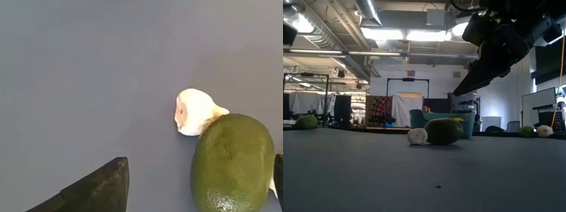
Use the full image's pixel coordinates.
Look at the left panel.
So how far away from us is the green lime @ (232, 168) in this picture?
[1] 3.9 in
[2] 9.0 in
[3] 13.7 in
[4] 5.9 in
[4]
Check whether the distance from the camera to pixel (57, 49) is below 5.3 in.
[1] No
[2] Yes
[1]
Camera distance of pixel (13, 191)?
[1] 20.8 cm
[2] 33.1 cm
[1]
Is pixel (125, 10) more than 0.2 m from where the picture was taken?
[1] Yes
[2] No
[1]
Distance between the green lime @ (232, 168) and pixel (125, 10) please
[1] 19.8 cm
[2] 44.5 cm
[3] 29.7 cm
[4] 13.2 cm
[1]
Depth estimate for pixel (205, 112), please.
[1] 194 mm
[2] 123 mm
[1]
